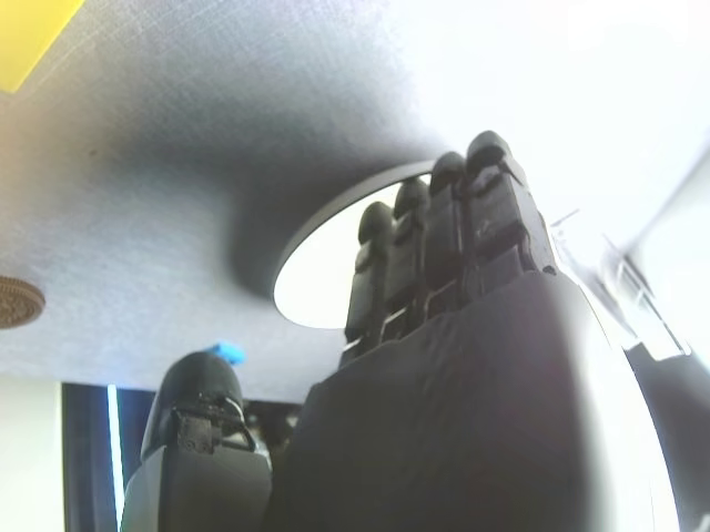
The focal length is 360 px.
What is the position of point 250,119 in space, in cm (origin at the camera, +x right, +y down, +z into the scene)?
(-5.5, -7.0, 15.5)

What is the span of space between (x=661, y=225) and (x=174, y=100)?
61.0cm

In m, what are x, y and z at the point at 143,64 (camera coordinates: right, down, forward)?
(-0.079, -0.073, 0.120)

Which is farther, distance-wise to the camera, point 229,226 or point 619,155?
point 619,155

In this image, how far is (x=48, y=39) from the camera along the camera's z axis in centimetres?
9.0

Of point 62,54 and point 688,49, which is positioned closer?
point 62,54

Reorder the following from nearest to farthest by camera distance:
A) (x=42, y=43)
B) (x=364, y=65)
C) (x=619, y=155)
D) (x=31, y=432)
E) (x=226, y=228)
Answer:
(x=42, y=43)
(x=364, y=65)
(x=226, y=228)
(x=619, y=155)
(x=31, y=432)

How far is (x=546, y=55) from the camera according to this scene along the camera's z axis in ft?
0.630

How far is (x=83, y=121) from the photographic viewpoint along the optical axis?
127 millimetres

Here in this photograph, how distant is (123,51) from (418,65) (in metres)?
0.115

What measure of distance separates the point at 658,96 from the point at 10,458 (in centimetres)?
73.5

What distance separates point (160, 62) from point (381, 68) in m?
0.086

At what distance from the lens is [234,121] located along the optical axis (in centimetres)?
15.3

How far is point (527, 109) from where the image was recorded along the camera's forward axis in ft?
0.727

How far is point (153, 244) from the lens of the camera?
0.195 meters

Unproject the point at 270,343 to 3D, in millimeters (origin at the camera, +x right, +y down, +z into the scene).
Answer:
(-113, 62, 374)

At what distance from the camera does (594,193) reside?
363 mm

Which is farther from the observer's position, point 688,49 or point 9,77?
point 688,49

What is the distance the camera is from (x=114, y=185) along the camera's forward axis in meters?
0.155

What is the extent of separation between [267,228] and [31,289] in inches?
4.80

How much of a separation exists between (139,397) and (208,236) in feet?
1.732

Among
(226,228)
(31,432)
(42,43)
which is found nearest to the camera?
(42,43)

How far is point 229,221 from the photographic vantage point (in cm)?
20.2
